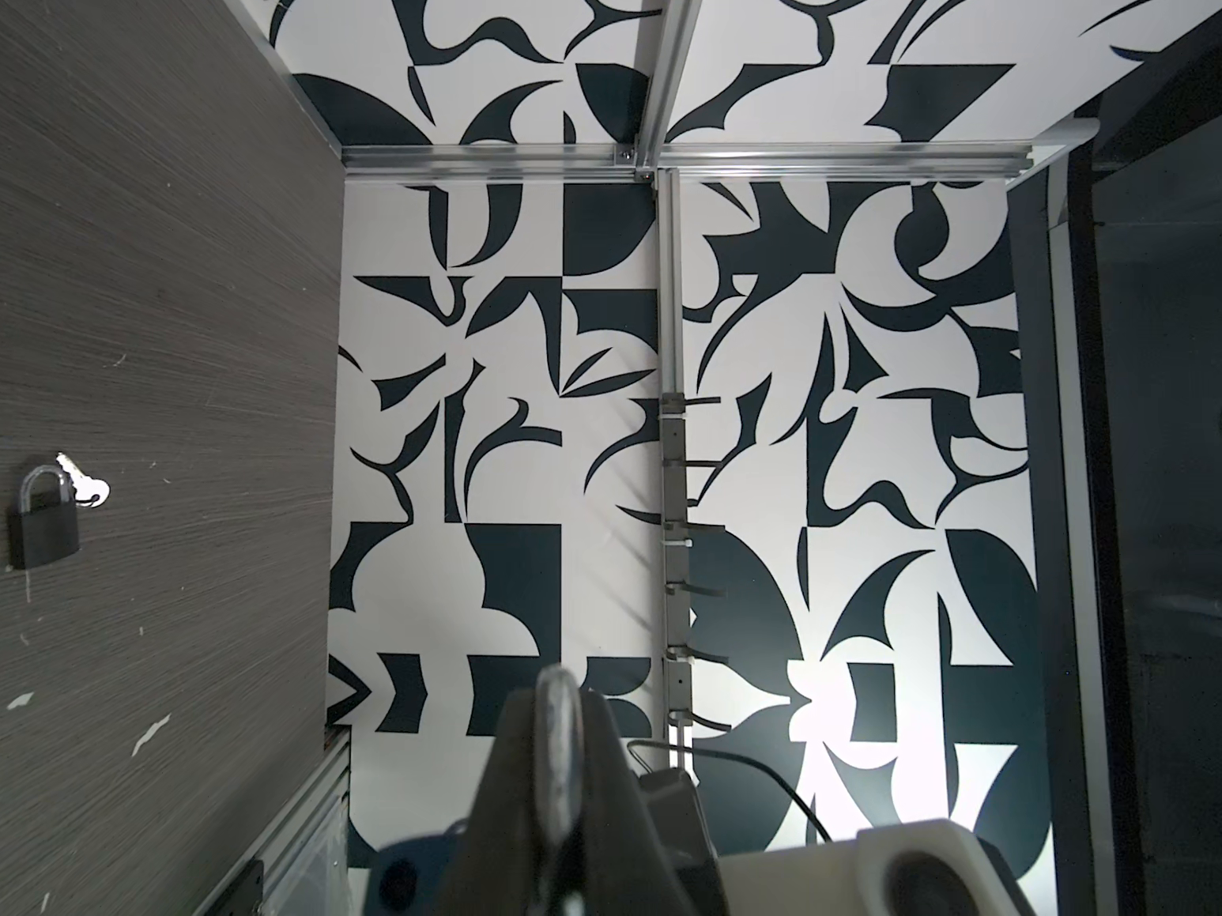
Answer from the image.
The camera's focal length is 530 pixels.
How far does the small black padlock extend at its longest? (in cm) 5.1
